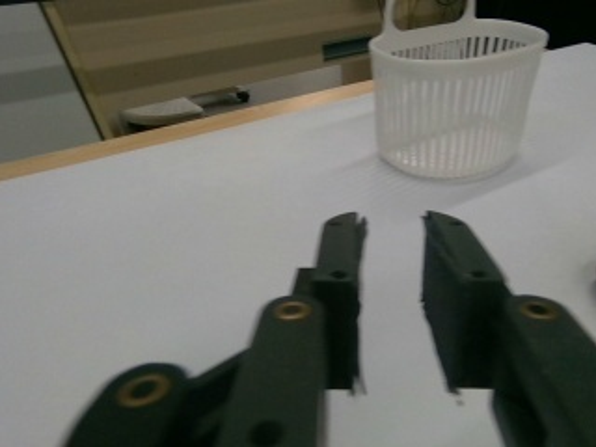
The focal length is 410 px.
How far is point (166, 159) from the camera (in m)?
0.37
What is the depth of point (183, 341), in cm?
20.8
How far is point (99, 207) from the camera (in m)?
0.31
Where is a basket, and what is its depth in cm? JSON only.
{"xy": [453, 69], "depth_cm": 25.9}
